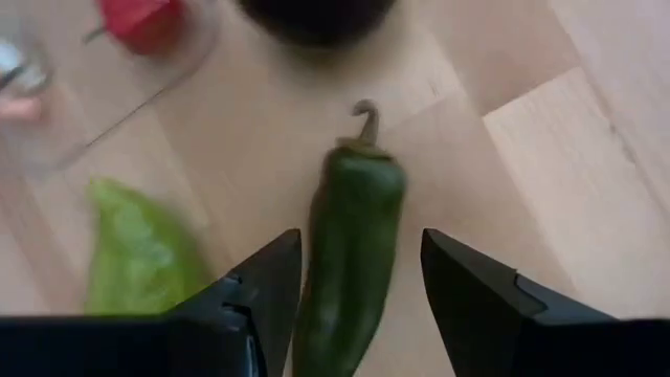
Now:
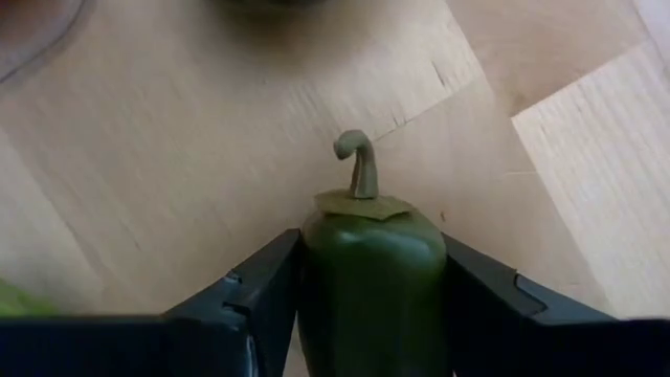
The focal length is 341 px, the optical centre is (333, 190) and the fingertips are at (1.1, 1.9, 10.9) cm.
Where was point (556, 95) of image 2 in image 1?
[513, 103]
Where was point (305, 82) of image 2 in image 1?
[344, 95]
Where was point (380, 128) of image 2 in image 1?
[392, 121]
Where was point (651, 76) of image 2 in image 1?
[581, 93]
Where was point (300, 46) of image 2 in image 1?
[343, 72]
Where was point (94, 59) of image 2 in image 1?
[213, 80]
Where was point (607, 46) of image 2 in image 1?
[550, 69]
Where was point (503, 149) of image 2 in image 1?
[476, 138]
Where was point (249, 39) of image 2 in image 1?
[311, 70]
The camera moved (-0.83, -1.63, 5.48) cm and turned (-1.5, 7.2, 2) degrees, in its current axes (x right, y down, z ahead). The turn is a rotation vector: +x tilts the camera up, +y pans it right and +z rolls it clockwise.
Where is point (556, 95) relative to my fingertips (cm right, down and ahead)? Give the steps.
Match in image 1: (513, 103)
Lens distortion: small
With the camera's turn undone = (513, 103) rotated by (1.5, -7.2, -2) degrees = (459, 93)
Disparity in x = 459 − 556 = -97 px
Pixels from centre = 459 − 333 = 126 px
Depth = (focal length × move right − pixels from centre × move ahead) / disparity = (341 × (-0.83) − 126 × 5.48) / (-97) = (-283.03 − 690.48) / (-97) = -973.51 / (-97) = 10.0 cm
Right of the camera = (x − centre x) × depth / focal length = (556 − 333) × 10.0 / 341 = 6.5 cm
Down from the camera = (y − centre y) × depth / focal length = (95 − 190) × 10.0 / 341 = -2.8 cm
Offset = (right, down, depth) − fingertips = (6.5, -2.8, 10.0) − (1.1, 1.9, 10.9) = (5.4, -4.7, -0.9) cm
Between the fingers? no
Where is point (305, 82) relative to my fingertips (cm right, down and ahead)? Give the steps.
Match in image 1: (344, 95)
Lens distortion: small
With the camera's turn undone = (344, 95) rotated by (1.5, -7.2, -2) degrees = (297, 85)
Disparity in x = 297 − 305 = -8 px, too small to triangulate
Estimated depth ≈ 10.4 cm
Right of the camera = (x − centre x) × depth / focal length = (305 − 333) × 10.4 / 341 = -0.9 cm
Down from the camera = (y − centre y) × depth / focal length = (82 − 190) × 10.4 / 341 = -3.3 cm
Offset = (right, down, depth) − fingertips = (-0.9, -3.3, 10.4) − (1.1, 1.9, 10.9) = (-2.0, -5.2, -0.5) cm
Between the fingers? no
